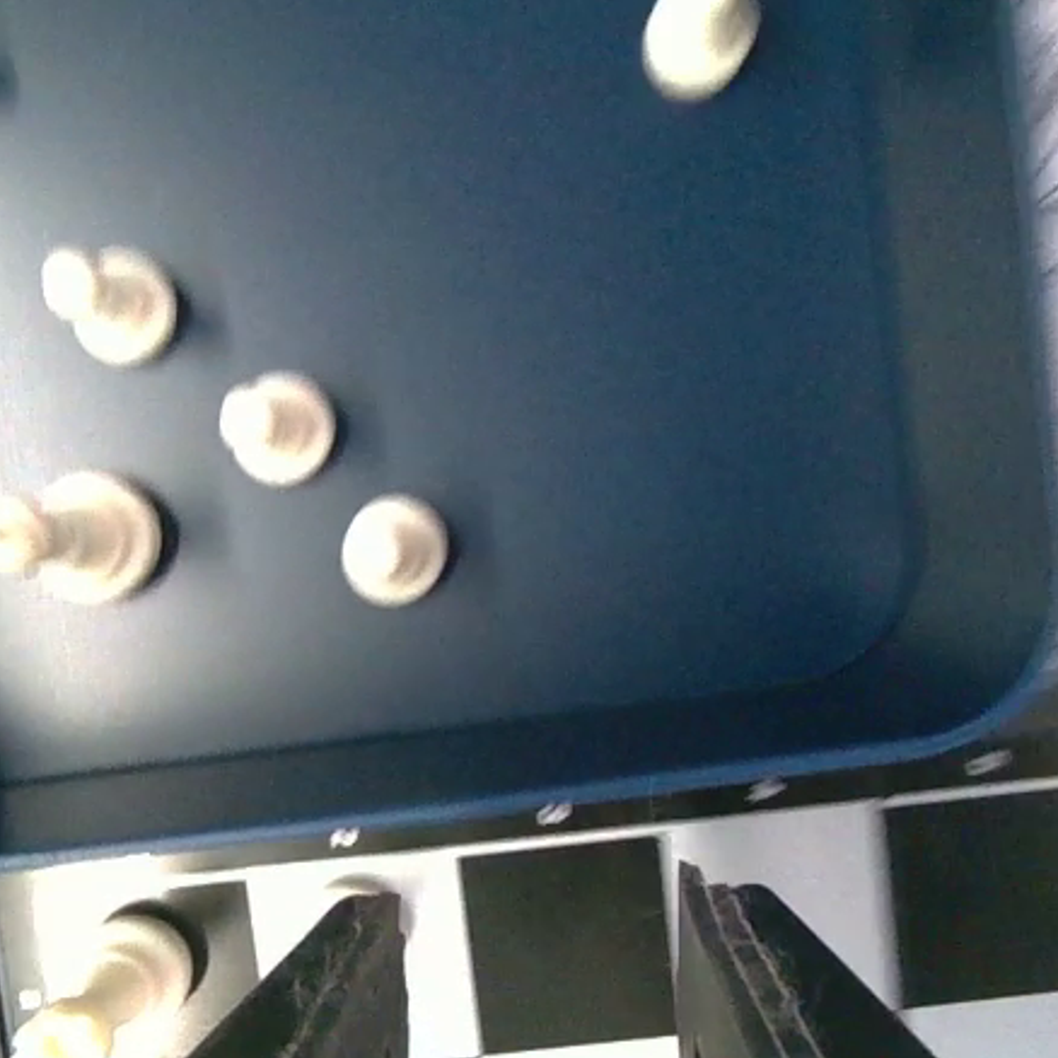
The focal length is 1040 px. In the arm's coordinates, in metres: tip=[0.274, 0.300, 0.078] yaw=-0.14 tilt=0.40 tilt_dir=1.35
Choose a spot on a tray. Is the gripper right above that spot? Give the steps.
Tray: pixel (479, 803)
Spot straight below the gripper: (554, 793)
Gap right in the picture ≈ -0.008 m
Gap up in the picture ≈ 0.009 m
Picture right, in the arm's axes = (cos(yaw), sin(yaw)) = (cos(-0.14), sin(-0.14)) = (0.990, -0.140)
Picture up, in the arm's axes = (-sin(yaw), cos(yaw)) = (0.140, 0.990)
Move = gap right · picture right + gap up · picture up = -0.008 · (0.990, -0.140) + 0.009 · (0.140, 0.990) = (-0.007, 0.010) m
Goal = tip + move = (0.274, 0.300) + (-0.007, 0.010) = (0.267, 0.310) m
Distance to move = √((-0.007)² + 0.010²) = 0.012 m
Lined up (within 0.02 m)? 0.012 < 0.02, so yes
